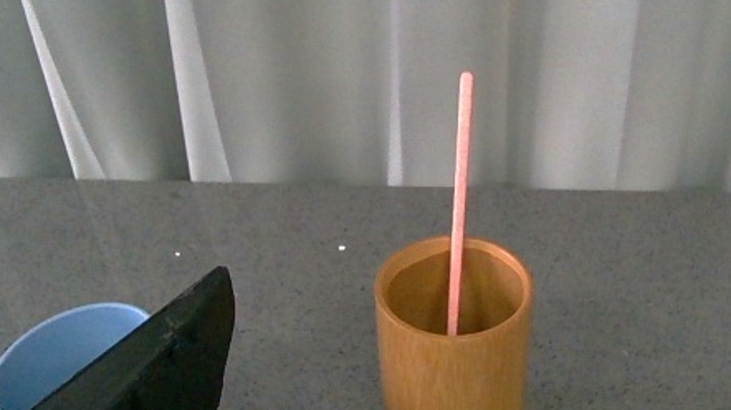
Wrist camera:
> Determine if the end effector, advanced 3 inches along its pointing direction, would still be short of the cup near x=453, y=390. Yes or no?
Yes.
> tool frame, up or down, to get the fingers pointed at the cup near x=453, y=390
Down.
